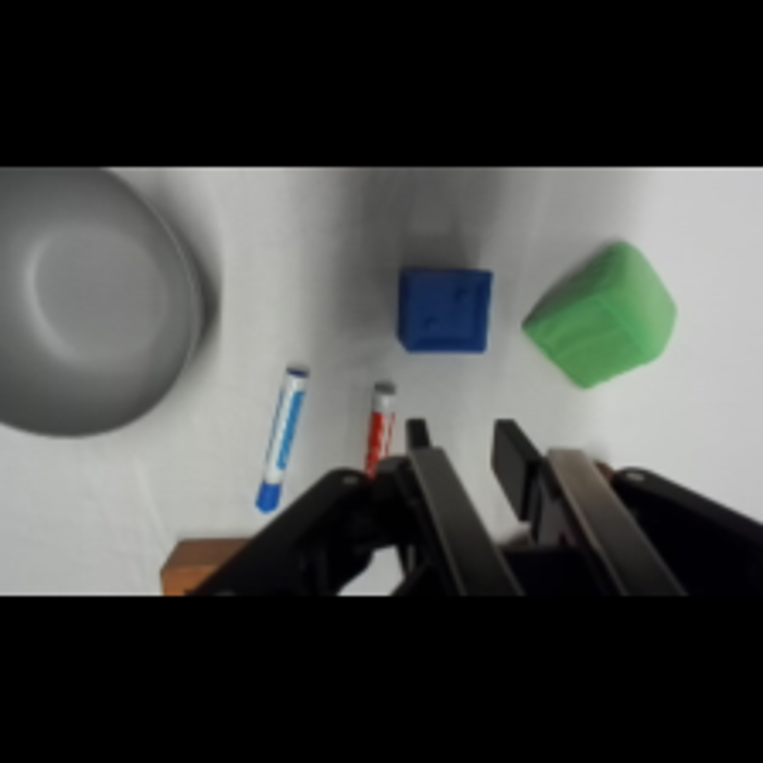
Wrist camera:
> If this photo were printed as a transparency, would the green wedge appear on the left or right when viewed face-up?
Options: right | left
right
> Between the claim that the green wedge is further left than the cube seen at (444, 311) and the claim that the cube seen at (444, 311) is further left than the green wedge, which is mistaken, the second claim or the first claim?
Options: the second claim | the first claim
the first claim
